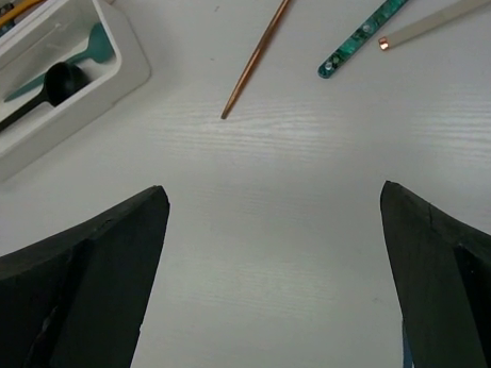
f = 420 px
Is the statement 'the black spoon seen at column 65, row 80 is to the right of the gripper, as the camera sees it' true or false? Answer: false
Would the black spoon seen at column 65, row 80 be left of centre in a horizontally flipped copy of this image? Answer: no
